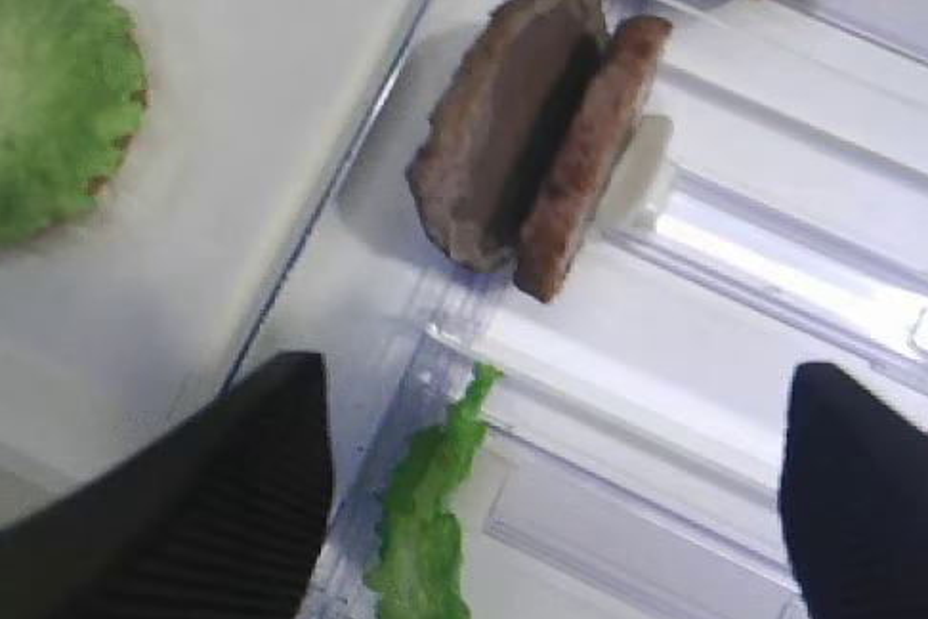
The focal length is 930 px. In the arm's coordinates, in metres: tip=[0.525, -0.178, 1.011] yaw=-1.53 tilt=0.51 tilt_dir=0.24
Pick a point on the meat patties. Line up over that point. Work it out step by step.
Meat patties: pixel (537, 140)
Spot straight below the gripper: (625, 357)
Gap right in the picture ≈ -0.022 m
Gap up in the picture ≈ 0.063 m
Picture right, in the arm's axes = (cos(yaw), sin(yaw)) = (cos(-1.53), sin(-1.53)) = (0.041, -0.999)
Picture up, in the arm's axes = (-sin(yaw), cos(yaw)) = (0.999, 0.041)
Move = gap right × picture right + gap up × picture up = -0.022 × (0.041, -0.999) + 0.063 × (0.999, 0.041) = (0.062, 0.025) m
New position = tip + move = (0.525, -0.178) + (0.062, 0.025) = (0.587, -0.153) m
Length of the move = √(0.062² + 0.025²) = 0.067 m
Lined up to begin with (within 0.02 m)? 0.067 ≥ 0.02, so no
